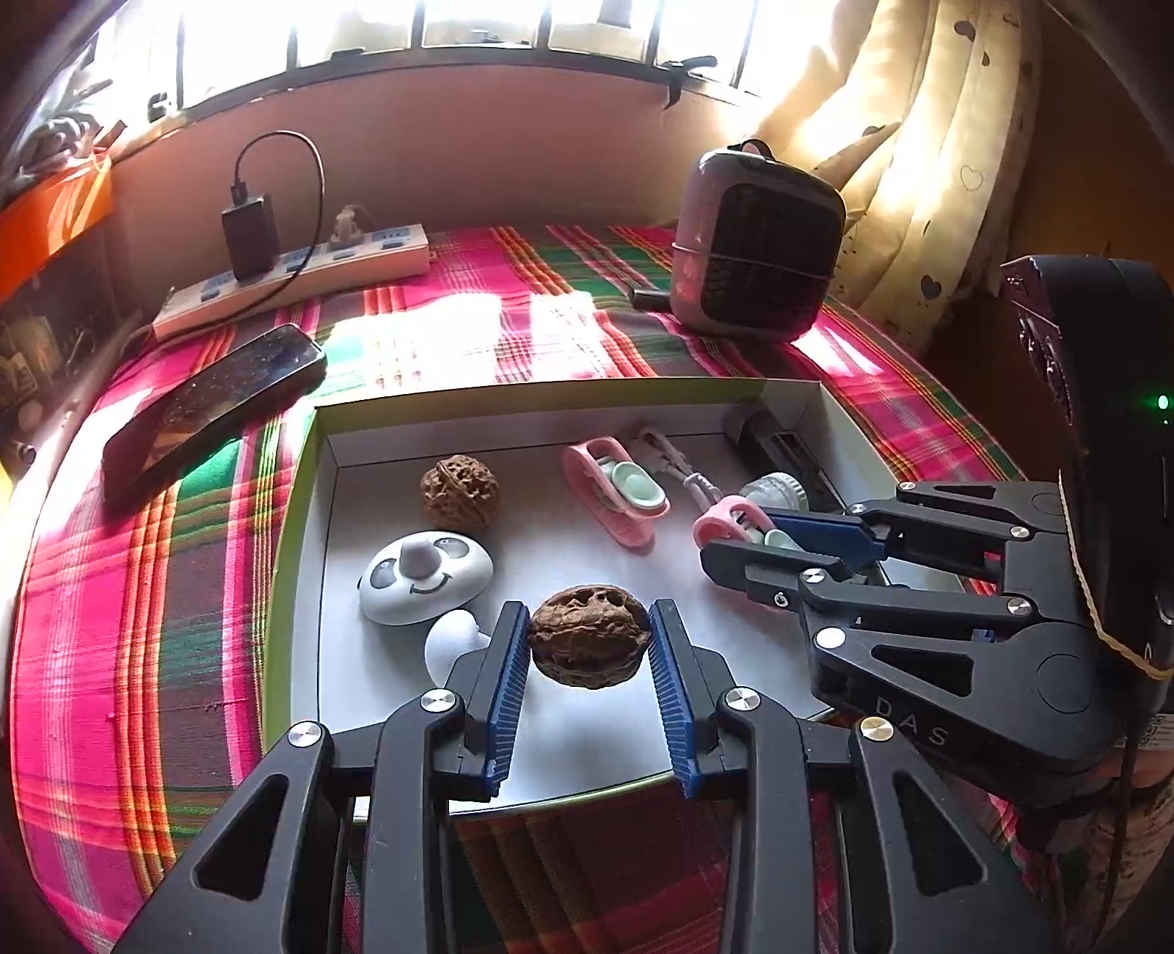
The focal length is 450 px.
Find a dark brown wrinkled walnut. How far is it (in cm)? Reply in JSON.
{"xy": [591, 643], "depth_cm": 10.4}
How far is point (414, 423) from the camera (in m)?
0.172
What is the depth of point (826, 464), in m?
0.212
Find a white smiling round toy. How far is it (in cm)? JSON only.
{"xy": [427, 577], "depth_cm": 12.7}
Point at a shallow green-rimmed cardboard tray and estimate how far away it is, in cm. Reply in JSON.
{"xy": [294, 515], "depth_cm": 12.6}
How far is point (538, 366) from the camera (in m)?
0.243
